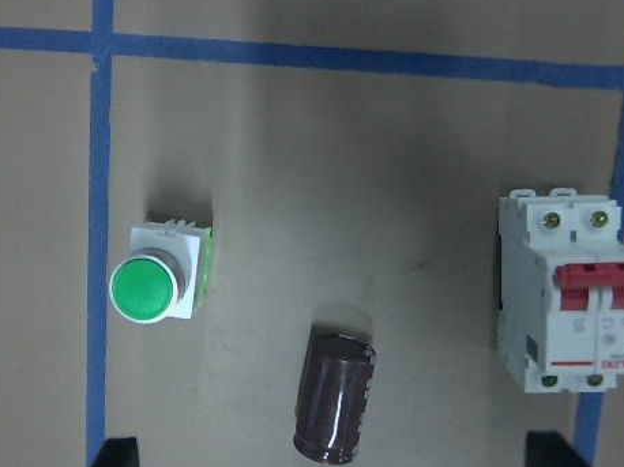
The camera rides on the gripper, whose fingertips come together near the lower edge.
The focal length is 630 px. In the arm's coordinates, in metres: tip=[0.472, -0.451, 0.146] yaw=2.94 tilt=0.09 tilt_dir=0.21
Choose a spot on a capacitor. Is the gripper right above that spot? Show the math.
Capacitor: pixel (338, 362)
Where the gripper would land: (328, 303)
Error right in the picture ≈ 0.004 m
Error up in the picture ≈ -0.020 m
Picture right, in the arm's axes = (cos(yaw), sin(yaw)) = (cos(2.94), sin(2.94)) = (-0.980, 0.200)
Picture up, in the arm's axes = (-sin(yaw), cos(yaw)) = (-0.200, -0.980)
Move = error right · picture right + error up · picture up = 0.004 · (-0.980, 0.200) + (-0.020) · (-0.200, -0.980) = (0.000, 0.020) m
Goal = tip + move = (0.472, -0.451) + (0.000, 0.020) = (0.472, -0.431) m
Distance to move = √(0.000² + 0.020²) = 0.02000 m
Lined up (within 0.02 m)? 0.02000 ≥ 0.02, so no
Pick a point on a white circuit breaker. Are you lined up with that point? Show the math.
White circuit breaker: pixel (575, 287)
Where the gripper would land: (328, 303)
Error right in the picture ≈ 0.086 m
Error up in the picture ≈ 0.025 m
Picture right, in the arm's axes = (cos(yaw), sin(yaw)) = (cos(2.94), sin(2.94)) = (-0.980, 0.200)
Picture up, in the arm's axes = (-sin(yaw), cos(yaw)) = (-0.200, -0.980)
Move = error right · picture right + error up · picture up = 0.086 · (-0.980, 0.200) + 0.025 · (-0.200, -0.980) = (-0.089, -0.007) m
Goal = tip + move = (0.472, -0.451) + (-0.089, -0.007) = (0.383, -0.458) m
Distance to move = √((-0.089)² + (-0.007)²) = 0.089 m
Lined up (within 0.02 m)? 0.089 ≥ 0.02, so no
